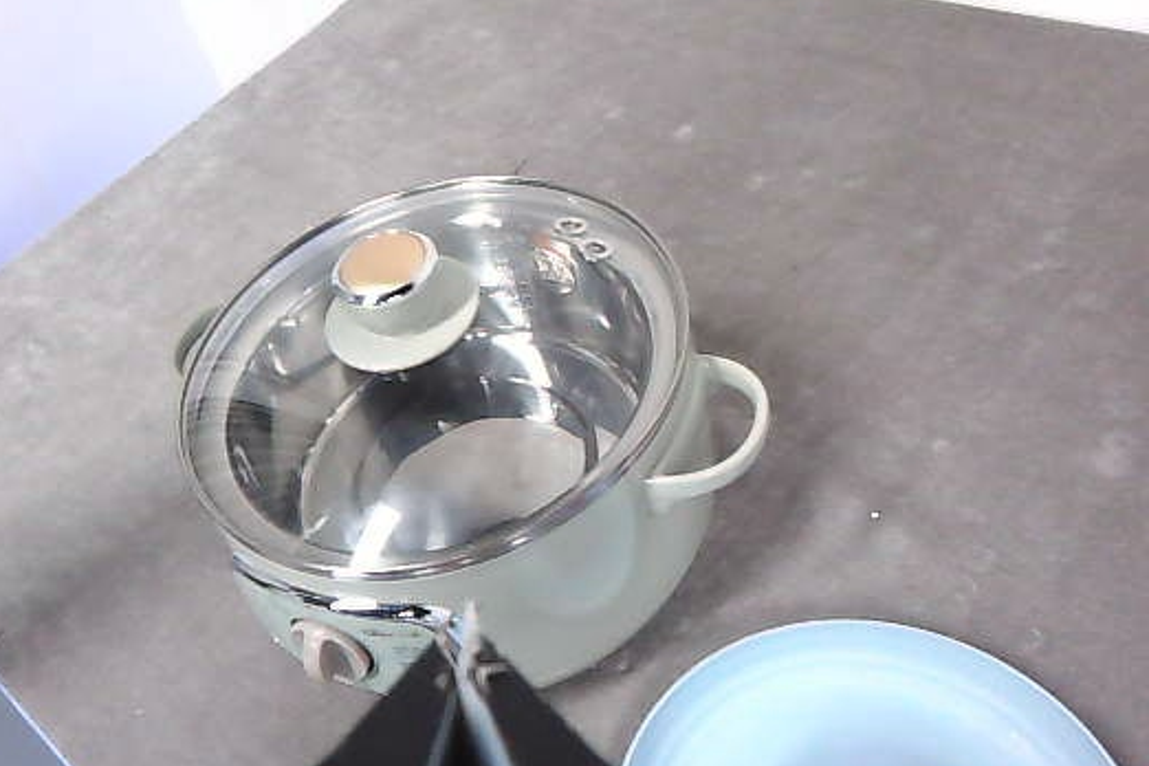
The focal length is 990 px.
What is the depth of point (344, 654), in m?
0.422
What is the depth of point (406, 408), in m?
0.551
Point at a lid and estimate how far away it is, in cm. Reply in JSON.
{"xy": [428, 463], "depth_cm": 56.5}
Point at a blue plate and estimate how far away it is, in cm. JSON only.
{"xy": [813, 720], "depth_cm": 44.0}
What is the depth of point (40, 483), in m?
0.669
